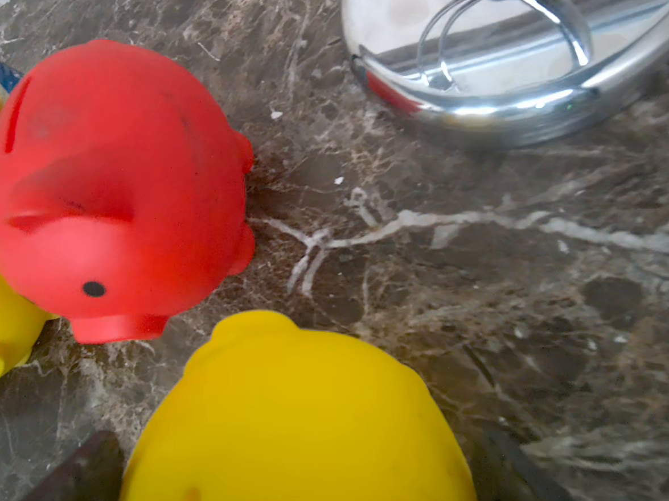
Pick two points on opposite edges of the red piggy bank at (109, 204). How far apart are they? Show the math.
Physical span ≈ 10.2 cm
Endpoints: (35, 303), (200, 84)
Apparent span = √((200 − 35)² + (303 − 84)²) = 274 px
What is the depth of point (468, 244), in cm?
15.6
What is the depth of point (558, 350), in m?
0.135
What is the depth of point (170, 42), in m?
0.274
